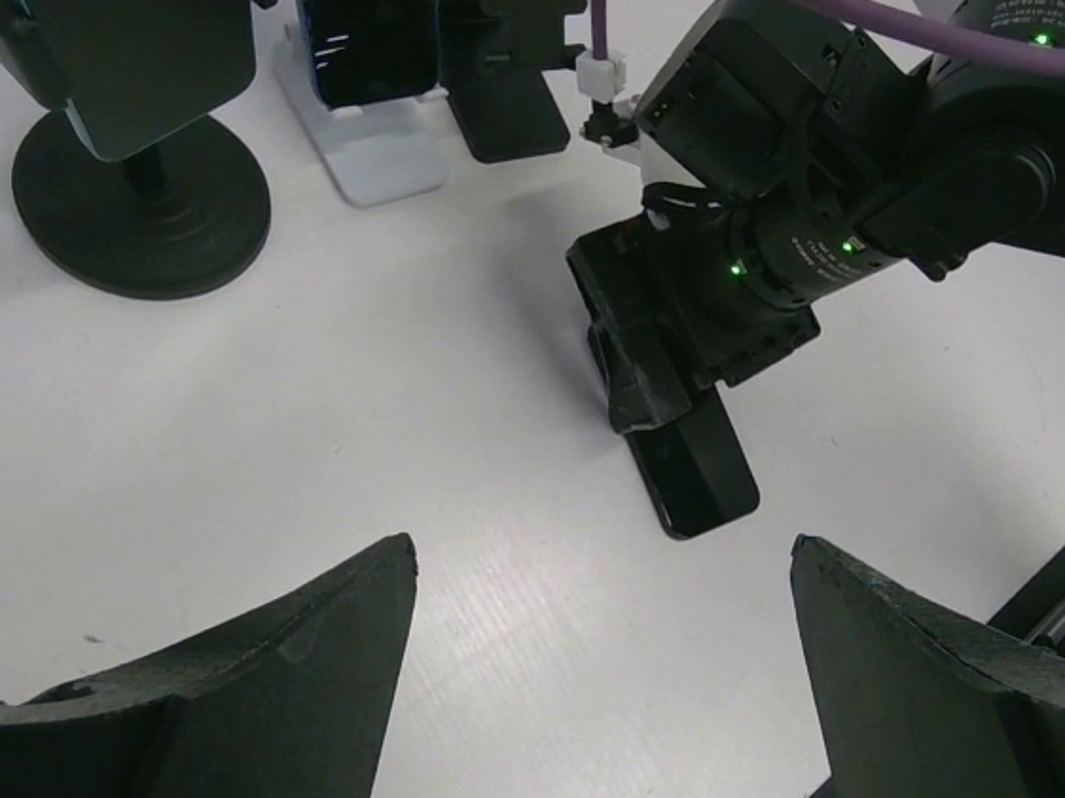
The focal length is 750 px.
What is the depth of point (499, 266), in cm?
45.1
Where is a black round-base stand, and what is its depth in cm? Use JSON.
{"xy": [162, 226], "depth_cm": 36.5}
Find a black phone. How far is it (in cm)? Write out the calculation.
Location: (372, 48)
Edges: (309, 54), (436, 54)
Apparent size = 436 − 309 = 127 px
Physical size ≈ 6.7 cm
Distance from the camera = focal length × physical size ÷ apparent size = 750 × 6.7 ÷ 127 = 39.6 cm
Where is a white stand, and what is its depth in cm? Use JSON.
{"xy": [381, 156], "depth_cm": 43.4}
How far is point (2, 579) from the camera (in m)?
0.314
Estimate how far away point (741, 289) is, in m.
0.337
